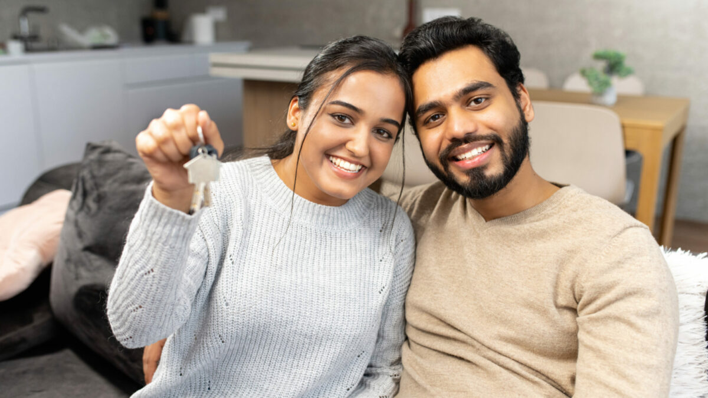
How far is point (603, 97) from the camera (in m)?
2.648
